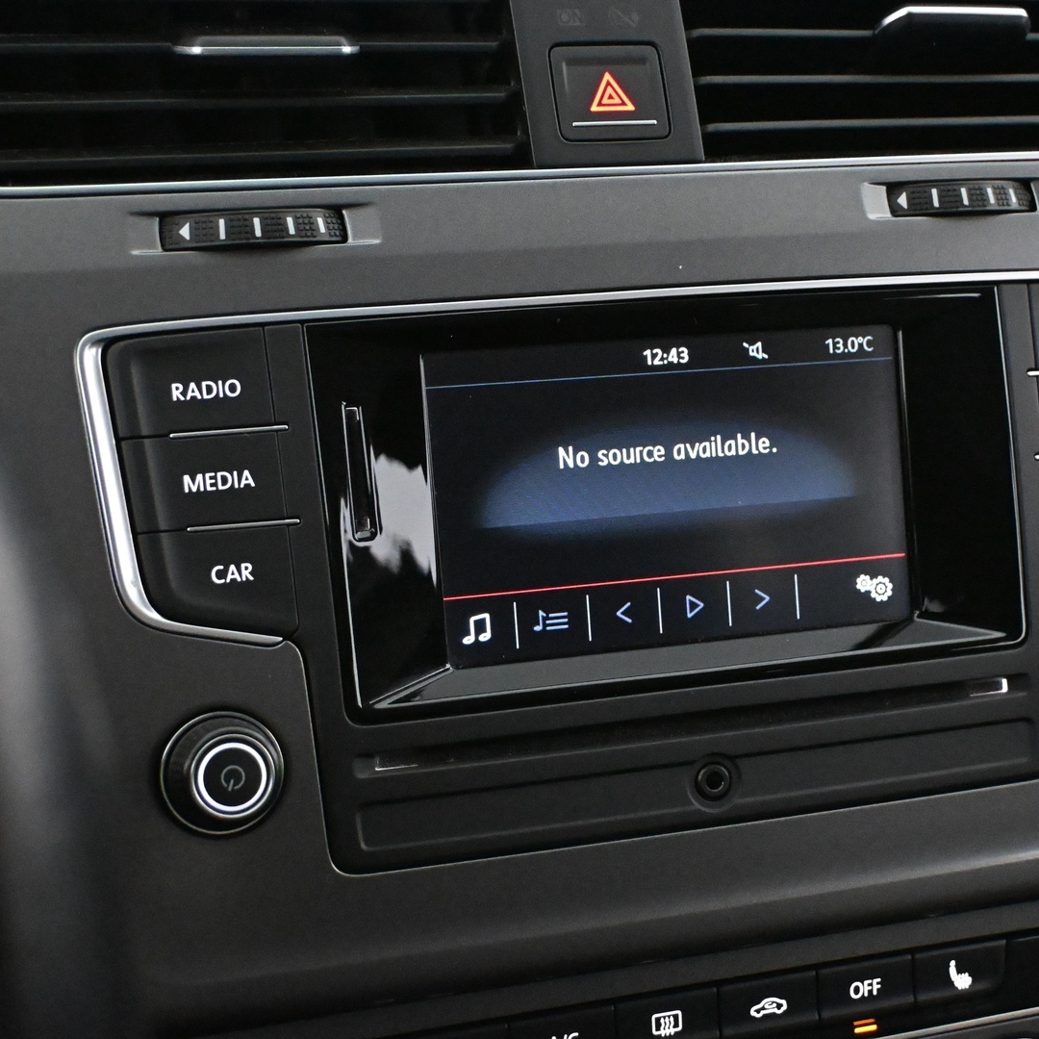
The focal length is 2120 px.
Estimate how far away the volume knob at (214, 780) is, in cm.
41.0
